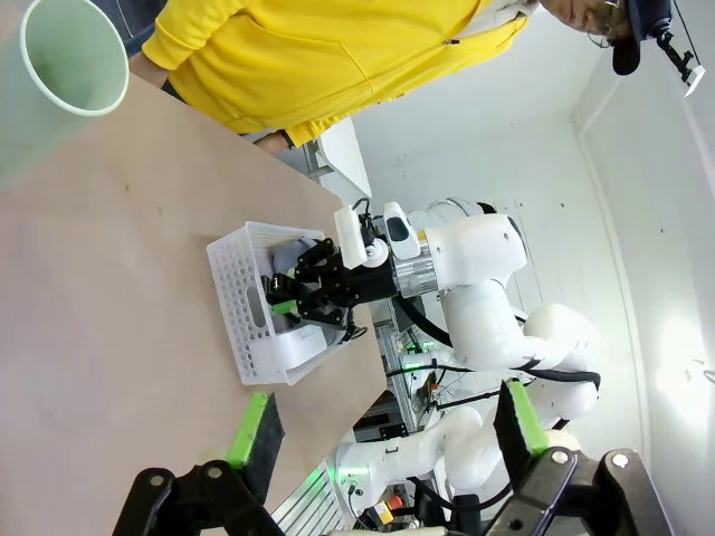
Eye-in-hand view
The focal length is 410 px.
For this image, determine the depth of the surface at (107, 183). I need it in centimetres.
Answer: It's 36.4 cm away.
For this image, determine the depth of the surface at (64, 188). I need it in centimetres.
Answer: It's 30.6 cm away.
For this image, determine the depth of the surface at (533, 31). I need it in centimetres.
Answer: It's 211.8 cm away.
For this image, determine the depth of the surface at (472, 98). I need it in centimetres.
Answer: It's 283.0 cm away.
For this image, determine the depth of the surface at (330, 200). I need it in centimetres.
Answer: It's 110.3 cm away.
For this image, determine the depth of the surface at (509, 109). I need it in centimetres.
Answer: It's 301.0 cm away.
